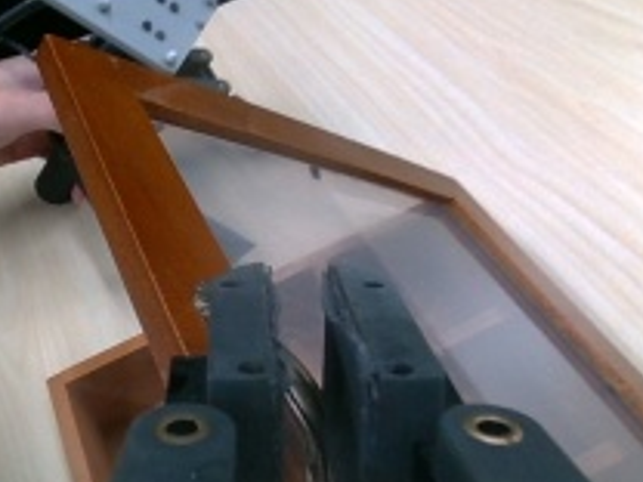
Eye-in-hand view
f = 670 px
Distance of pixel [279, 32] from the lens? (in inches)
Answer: about 20.1 inches
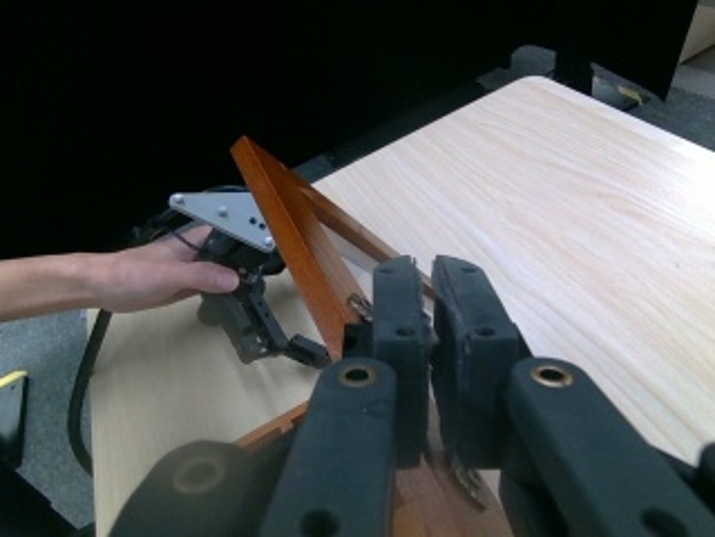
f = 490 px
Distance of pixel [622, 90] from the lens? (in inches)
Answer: about 66.3 inches
